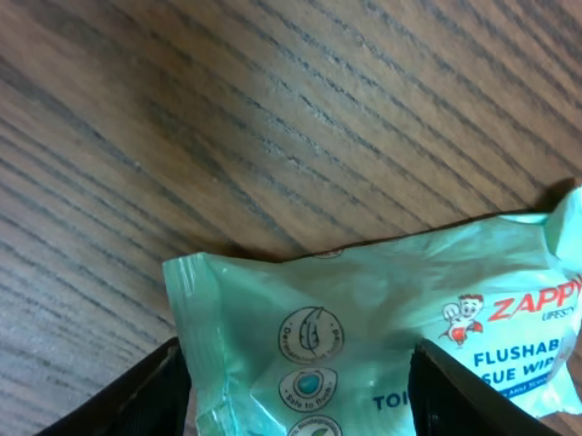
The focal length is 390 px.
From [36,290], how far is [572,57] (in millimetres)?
164

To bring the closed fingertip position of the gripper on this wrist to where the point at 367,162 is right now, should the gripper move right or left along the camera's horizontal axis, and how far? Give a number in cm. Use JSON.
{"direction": "right", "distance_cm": 2.0}

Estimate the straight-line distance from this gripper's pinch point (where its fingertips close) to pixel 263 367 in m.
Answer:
0.009

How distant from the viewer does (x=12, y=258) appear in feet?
0.33

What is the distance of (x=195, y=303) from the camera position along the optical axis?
0.322ft

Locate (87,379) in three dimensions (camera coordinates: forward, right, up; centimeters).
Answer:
(11.2, -5.8, -4.6)

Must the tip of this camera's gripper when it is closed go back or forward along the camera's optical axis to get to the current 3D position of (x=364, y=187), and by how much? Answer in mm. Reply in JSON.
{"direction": "forward", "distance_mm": 17}

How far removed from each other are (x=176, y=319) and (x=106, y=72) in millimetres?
61

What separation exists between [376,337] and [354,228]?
3.2 cm

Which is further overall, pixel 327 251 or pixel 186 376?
pixel 327 251

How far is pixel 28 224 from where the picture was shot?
98 mm

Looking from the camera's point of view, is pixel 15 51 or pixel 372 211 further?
pixel 372 211

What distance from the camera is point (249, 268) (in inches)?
4.05

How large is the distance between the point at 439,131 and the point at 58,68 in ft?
0.32

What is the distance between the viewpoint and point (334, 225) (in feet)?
0.37

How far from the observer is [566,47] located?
0.11 meters

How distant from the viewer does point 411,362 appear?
0.10 m

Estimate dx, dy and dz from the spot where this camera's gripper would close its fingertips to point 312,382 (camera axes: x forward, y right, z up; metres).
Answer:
(0.001, 0.004, -0.006)

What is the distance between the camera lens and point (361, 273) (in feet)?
0.35

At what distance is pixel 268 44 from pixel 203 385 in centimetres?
8.6

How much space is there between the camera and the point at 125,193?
10.0 cm

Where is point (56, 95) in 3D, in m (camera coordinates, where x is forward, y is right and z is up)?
(0.091, -0.054, 0.029)

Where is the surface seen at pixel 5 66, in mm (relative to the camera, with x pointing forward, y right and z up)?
(88, -64, 34)

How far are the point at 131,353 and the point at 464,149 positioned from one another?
113 millimetres
